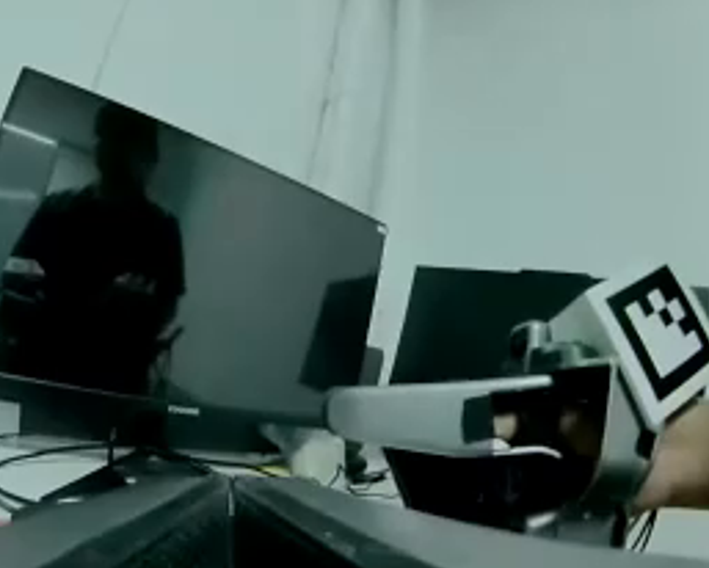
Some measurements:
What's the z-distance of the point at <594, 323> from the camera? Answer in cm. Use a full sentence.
In this image, the depth of the point at <594, 323> is roughly 18.7 cm.
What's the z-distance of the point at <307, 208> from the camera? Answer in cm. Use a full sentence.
In this image, the depth of the point at <307, 208> is roughly 63.4 cm.
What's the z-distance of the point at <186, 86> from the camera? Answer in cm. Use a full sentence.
In this image, the depth of the point at <186, 86> is roughly 71.9 cm.
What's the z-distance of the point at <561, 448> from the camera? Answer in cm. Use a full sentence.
In this image, the depth of the point at <561, 448> is roughly 17.8 cm.
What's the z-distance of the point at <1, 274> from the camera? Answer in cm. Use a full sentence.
In this image, the depth of the point at <1, 274> is roughly 33.3 cm.
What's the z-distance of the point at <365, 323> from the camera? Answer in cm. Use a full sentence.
In this image, the depth of the point at <365, 323> is roughly 72.9 cm.
